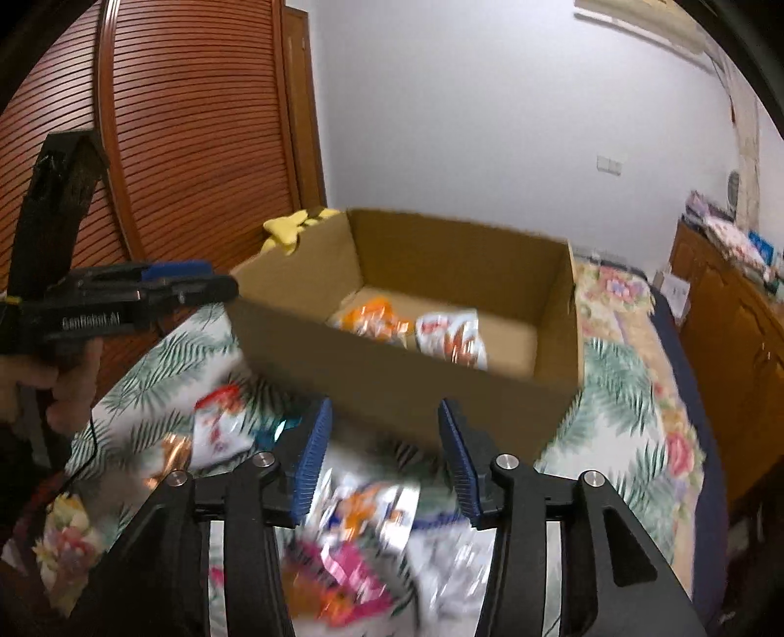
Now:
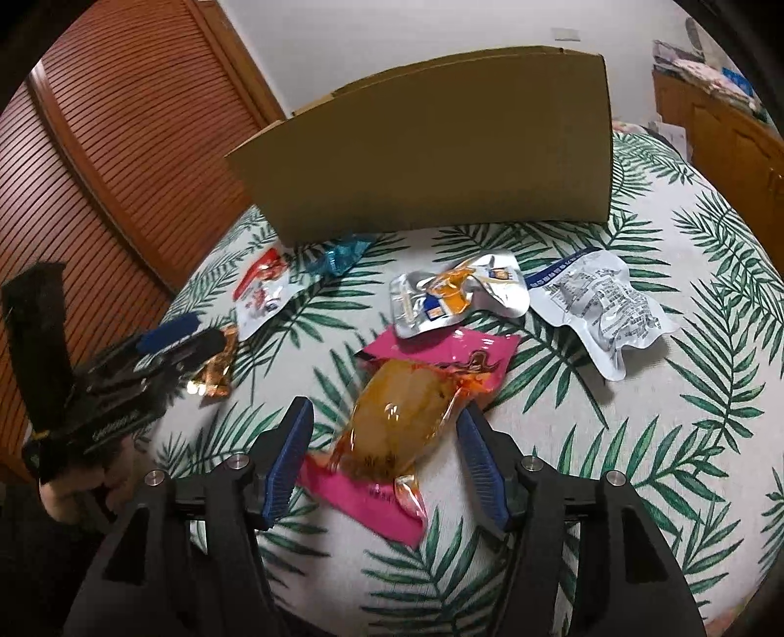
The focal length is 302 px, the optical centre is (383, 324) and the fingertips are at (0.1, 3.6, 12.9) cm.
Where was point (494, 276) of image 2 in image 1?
[389, 517]
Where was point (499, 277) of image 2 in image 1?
[393, 518]
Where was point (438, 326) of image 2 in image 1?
[333, 541]
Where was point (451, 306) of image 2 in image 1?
[347, 530]
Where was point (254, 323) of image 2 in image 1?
[205, 454]
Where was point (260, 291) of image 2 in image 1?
[217, 421]
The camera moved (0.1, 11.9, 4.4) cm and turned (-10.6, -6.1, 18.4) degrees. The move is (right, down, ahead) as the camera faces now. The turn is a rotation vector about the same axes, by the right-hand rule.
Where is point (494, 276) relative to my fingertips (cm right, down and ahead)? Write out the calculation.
Match in image 1: (389, 517)
Lens distortion: too large to triangulate
Estimated depth ≈ 15.9 cm
Right of the camera ≈ 6.1 cm
Down from the camera ≈ -2.7 cm
Offset = (right, down, depth) - fingertips = (6.1, -2.7, 15.9) - (0.1, 3.6, 12.9) = (6.0, -6.3, 3.0) cm
Between the fingers? no
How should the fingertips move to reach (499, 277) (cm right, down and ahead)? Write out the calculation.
Match in image 1: (393, 518)
Lens distortion: too large to triangulate
Estimated depth ≈ 15.9 cm
Right of the camera ≈ 6.4 cm
Down from the camera ≈ -2.7 cm
Offset = (right, down, depth) - fingertips = (6.4, -2.7, 15.9) - (0.1, 3.6, 12.9) = (6.3, -6.3, 3.0) cm
Between the fingers? no
